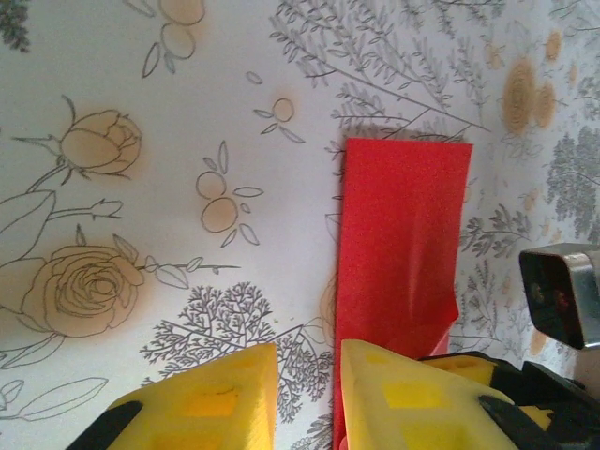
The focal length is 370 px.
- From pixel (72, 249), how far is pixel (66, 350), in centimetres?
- 2.8 centimetres
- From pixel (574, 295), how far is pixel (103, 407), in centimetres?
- 18.2 centimetres
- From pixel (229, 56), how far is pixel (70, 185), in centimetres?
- 5.9 centimetres
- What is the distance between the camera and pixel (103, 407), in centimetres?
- 10.7 centimetres
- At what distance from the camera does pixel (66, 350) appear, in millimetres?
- 98 millimetres
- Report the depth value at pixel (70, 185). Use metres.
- 0.092 metres
